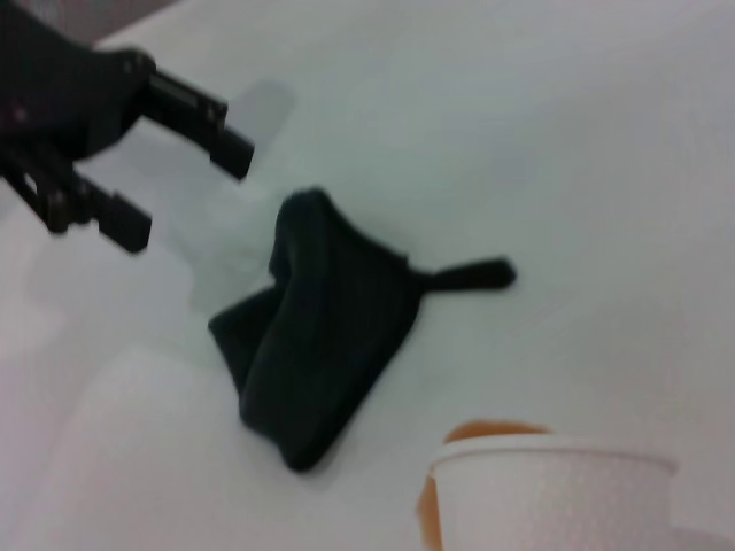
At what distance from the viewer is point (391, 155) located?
402 millimetres

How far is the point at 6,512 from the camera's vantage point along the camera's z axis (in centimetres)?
31.4

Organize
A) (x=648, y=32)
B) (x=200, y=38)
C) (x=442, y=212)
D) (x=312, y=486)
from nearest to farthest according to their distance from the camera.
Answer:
(x=312, y=486)
(x=442, y=212)
(x=648, y=32)
(x=200, y=38)

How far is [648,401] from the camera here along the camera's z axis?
27.7 cm

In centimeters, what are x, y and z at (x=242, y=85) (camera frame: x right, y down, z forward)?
(-9.1, -13.3, 48.2)

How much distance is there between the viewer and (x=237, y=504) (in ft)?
0.95

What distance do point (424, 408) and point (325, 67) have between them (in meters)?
0.27

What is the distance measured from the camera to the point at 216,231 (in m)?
0.40

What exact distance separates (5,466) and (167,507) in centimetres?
9.3

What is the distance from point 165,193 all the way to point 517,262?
0.732ft

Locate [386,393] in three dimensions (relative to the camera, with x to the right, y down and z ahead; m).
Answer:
(0.005, 0.051, 0.305)

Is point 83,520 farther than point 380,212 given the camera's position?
No

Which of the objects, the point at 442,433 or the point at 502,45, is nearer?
the point at 442,433

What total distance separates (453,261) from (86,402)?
0.630 ft

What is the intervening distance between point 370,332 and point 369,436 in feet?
0.16

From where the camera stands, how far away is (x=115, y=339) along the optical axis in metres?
0.36

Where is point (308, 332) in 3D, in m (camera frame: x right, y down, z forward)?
(-0.030, 0.024, 0.309)

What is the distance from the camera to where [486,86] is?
1.375ft

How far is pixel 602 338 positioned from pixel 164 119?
21.8 centimetres

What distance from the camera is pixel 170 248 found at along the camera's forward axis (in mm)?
397

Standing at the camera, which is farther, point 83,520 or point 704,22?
point 704,22

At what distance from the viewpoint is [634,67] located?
15.68 inches

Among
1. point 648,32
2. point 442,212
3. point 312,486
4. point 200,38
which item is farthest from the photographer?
point 200,38
